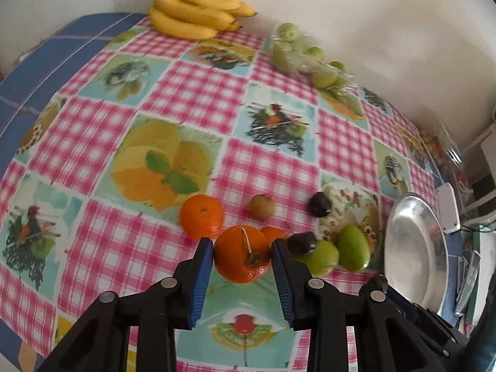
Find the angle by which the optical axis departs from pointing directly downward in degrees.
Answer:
29
